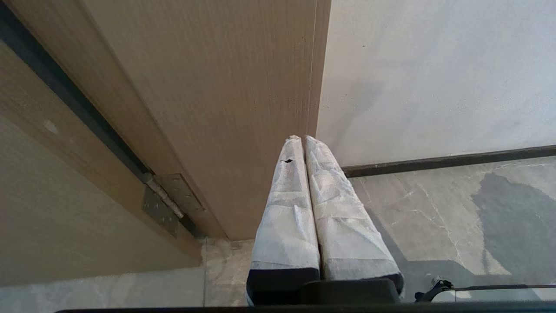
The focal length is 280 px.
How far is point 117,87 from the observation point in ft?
1.003

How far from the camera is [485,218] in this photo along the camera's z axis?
744mm

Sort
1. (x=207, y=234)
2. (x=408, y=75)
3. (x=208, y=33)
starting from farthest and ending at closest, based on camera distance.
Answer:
(x=207, y=234)
(x=408, y=75)
(x=208, y=33)

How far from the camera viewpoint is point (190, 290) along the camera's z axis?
0.669 meters

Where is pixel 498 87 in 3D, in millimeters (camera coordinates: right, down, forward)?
(450, -151, 573)

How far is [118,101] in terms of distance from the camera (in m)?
0.323

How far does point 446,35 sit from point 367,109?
187 millimetres

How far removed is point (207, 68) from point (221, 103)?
4.8cm

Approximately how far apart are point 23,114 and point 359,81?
47.8 centimetres

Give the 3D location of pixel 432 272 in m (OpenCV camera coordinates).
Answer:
(0.372, 0.266, 0.678)

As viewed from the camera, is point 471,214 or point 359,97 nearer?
point 359,97

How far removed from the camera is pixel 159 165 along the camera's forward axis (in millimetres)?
434

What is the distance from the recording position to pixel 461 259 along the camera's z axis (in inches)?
27.23

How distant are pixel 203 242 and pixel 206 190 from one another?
0.284m

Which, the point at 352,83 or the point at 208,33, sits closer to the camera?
the point at 208,33

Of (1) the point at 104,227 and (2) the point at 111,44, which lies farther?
(1) the point at 104,227

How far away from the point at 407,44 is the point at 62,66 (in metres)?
0.476

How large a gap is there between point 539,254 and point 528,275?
7.0 centimetres

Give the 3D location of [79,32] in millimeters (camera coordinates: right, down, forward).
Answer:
(-177, -115, 253)

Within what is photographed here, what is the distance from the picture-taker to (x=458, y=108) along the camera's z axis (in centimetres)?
62.1

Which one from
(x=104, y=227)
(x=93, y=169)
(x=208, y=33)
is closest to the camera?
(x=208, y=33)

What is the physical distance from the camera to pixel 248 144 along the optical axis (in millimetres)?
384

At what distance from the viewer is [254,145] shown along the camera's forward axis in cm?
38.7
